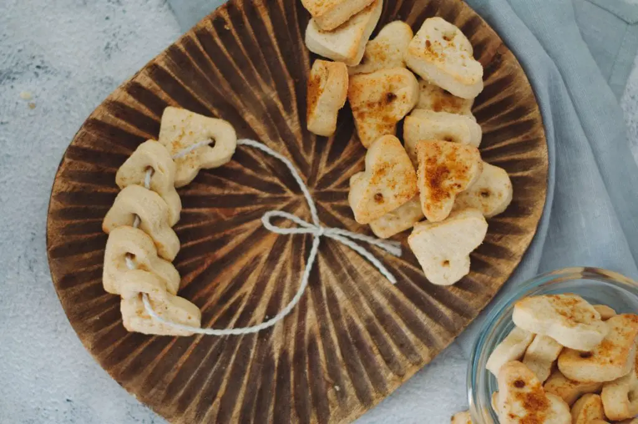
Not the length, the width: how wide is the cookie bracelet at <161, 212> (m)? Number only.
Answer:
0.137
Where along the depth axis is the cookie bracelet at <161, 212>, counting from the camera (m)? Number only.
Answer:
0.503
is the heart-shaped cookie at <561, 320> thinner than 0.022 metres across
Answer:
No.
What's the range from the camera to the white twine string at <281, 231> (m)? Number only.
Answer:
0.519
